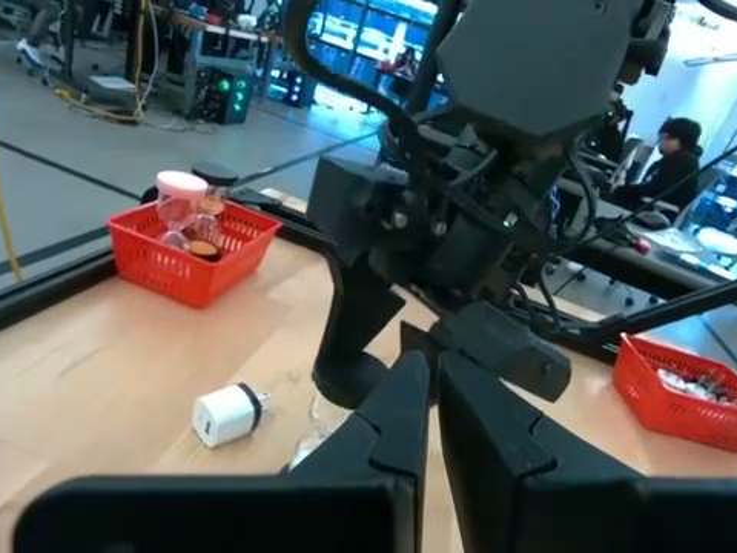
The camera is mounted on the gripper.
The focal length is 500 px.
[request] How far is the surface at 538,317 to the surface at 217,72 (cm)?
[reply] approx 439.3 cm
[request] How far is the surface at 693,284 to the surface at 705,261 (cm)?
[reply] approx 16.5 cm
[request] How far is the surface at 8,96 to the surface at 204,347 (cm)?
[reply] approx 405.3 cm
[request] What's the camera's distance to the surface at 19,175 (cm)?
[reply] Looks like 255.6 cm.
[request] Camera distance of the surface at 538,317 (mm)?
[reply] 638 mm, roughly.
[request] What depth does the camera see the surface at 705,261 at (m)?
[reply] 1.005 m from the camera.
